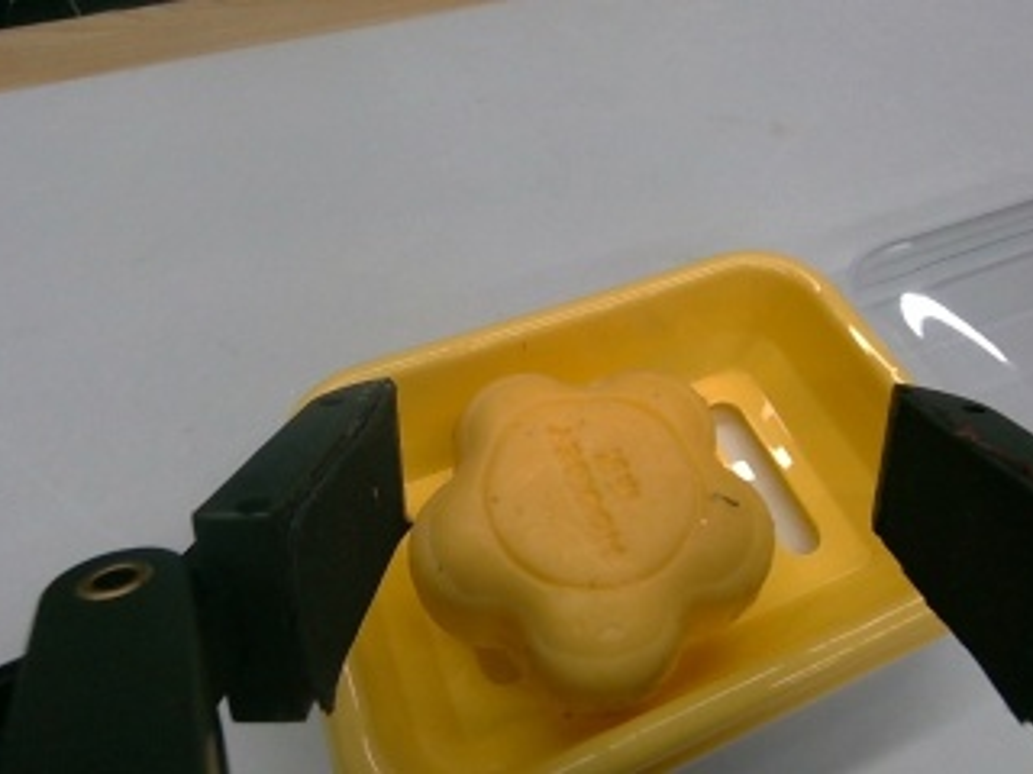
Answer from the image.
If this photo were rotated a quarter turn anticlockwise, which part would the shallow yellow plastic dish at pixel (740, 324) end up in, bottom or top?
top

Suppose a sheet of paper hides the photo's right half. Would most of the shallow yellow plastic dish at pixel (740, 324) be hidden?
yes

